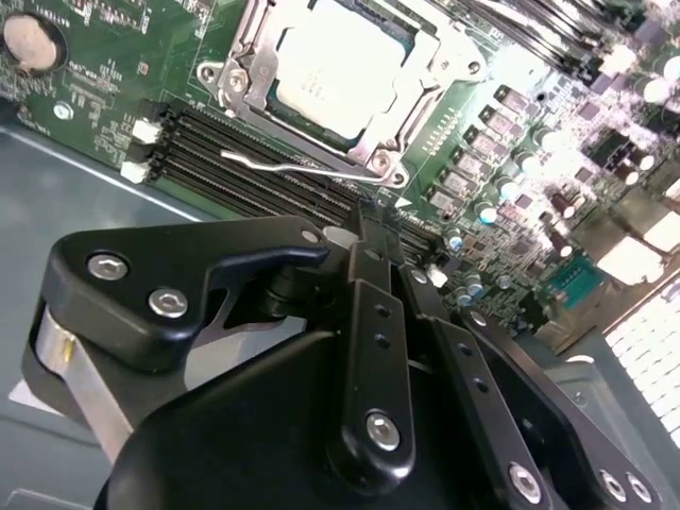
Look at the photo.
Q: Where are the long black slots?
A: The long black slots are on the green circuit board, next to the metal processor socket.
Q: How far from the camera would you say the locking lever located at [292, 169] is?
A: 19.4 cm
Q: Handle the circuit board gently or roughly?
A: Gently
Q: i need the depth for the closed cpu cover located at [409, 98]
A: 17.2 cm
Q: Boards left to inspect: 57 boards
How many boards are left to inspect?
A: 57 boards
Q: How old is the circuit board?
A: Can't tell from the photo.
